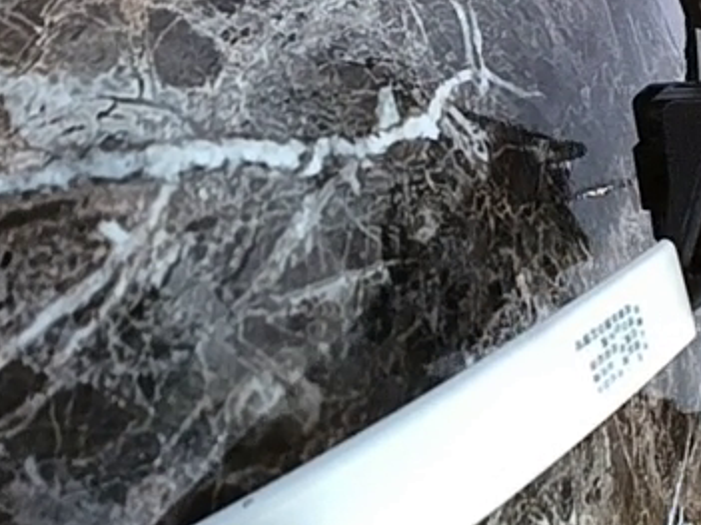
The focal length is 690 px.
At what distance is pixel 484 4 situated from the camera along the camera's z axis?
22.3cm

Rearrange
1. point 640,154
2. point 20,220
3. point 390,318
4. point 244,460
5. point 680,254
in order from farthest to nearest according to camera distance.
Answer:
1. point 640,154
2. point 680,254
3. point 390,318
4. point 244,460
5. point 20,220

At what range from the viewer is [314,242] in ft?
0.443

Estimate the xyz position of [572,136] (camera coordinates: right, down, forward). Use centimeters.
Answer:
(8.7, -4.9, 25.6)

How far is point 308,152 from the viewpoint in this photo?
139 mm

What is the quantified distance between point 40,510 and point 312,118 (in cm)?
9.4

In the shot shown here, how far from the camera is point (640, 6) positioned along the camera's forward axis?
16.91 inches

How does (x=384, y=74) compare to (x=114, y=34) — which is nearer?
(x=114, y=34)

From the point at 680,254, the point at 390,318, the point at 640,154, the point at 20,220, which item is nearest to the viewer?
the point at 20,220

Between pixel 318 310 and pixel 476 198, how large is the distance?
7.3 cm

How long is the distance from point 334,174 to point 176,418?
0.064 m

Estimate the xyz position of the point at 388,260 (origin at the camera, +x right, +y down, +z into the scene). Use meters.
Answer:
(0.008, 0.000, 0.151)

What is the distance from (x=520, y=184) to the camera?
211 mm

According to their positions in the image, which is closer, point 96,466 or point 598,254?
point 96,466

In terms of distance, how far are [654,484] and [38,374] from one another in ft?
0.847

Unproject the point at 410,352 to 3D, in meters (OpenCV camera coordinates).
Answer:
(0.013, 0.020, 0.151)

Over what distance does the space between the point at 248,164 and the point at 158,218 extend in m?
0.024

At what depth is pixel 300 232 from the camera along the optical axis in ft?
0.435

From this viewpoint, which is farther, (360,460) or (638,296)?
(638,296)

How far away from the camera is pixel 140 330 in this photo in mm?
102

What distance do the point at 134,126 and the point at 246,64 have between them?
0.105 ft

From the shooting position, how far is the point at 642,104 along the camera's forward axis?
226mm

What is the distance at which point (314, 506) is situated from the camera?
0.343 feet
